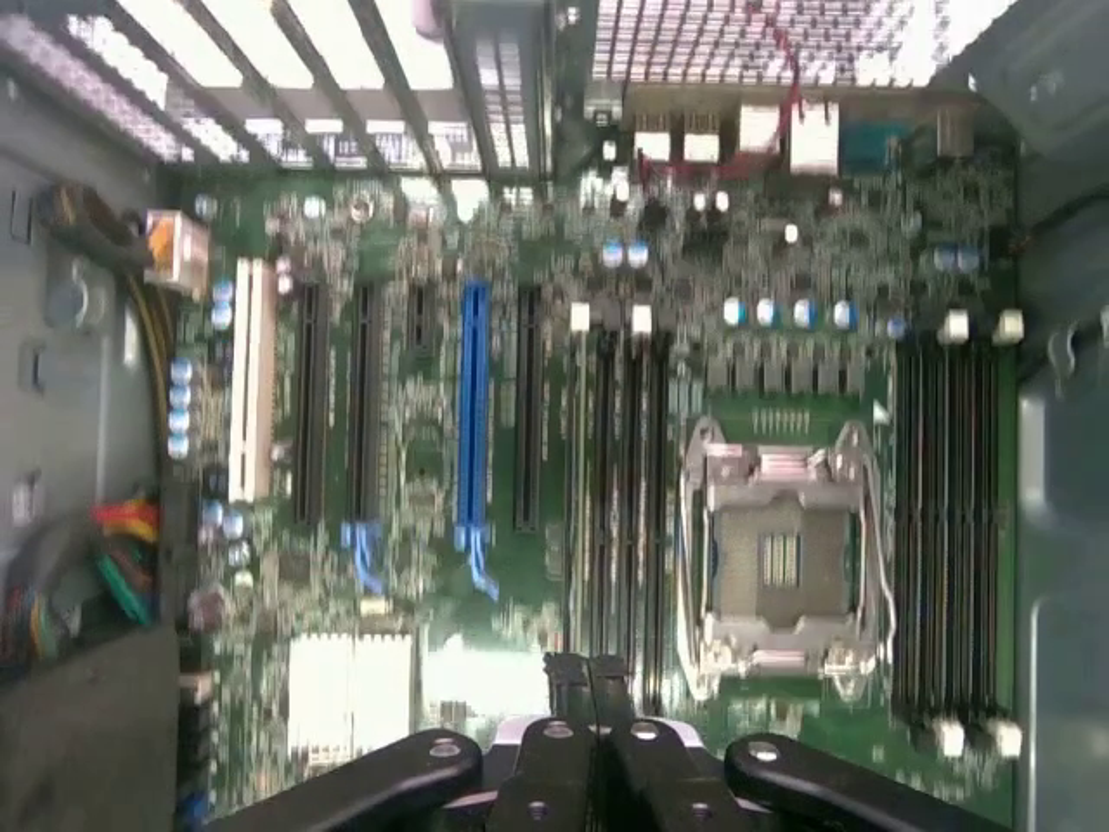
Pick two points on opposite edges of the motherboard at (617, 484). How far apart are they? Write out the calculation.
Real span ≈ 31.0 cm
Edges: (191, 482), (1012, 486)
Span in pixels = sqrt((1012 - 191)^2 + (486 - 482)^2) = 821 px
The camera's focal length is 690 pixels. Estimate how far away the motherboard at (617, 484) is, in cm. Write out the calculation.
Depth = focal length * real span / span in pixels = 690 * 31.0 / 821 = 26.1 cm
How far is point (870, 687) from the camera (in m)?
0.26
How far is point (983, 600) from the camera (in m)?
0.25
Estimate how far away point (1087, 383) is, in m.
0.23
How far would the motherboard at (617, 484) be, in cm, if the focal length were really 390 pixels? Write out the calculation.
Depth = focal length * real span / span in pixels = 390 * 31.0 / 821 = 14.7 cm
